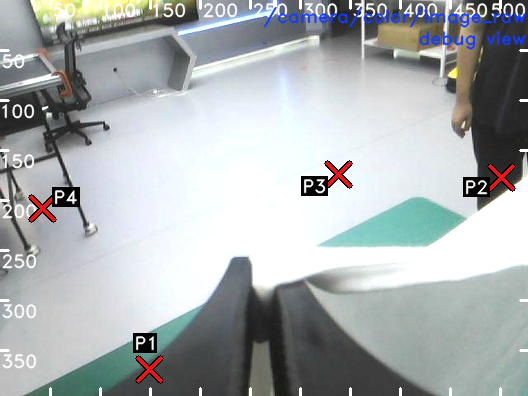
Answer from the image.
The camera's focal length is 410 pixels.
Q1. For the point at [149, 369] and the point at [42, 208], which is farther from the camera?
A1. The point at [42, 208]

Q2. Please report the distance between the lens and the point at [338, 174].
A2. About 9.3 ft

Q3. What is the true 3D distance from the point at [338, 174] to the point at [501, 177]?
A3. About 4.7 ft

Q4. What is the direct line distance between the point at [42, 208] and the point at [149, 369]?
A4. About 11.2 ft

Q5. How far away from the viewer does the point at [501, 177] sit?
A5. About 4.7 ft

